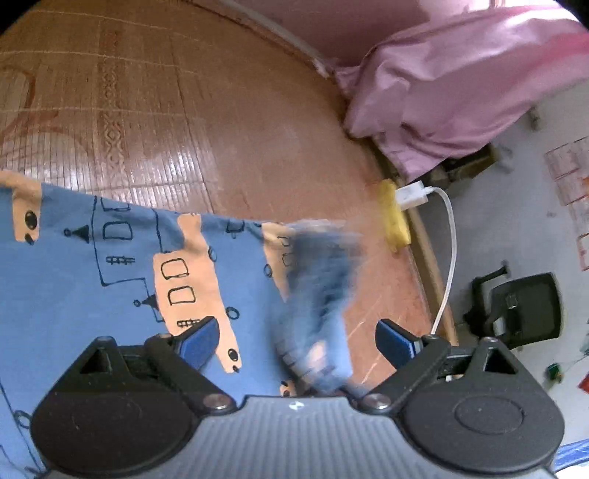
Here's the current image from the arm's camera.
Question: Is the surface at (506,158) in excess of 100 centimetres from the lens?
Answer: yes

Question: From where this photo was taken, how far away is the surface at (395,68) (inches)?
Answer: Approximately 19 inches.

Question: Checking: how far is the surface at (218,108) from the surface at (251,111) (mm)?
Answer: Looks like 53 millimetres.

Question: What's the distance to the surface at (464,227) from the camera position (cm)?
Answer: That's 181 centimetres.

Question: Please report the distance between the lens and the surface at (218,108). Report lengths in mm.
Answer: It's roughly 233 millimetres from the lens.

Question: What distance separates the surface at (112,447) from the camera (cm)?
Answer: The depth is 3 centimetres.

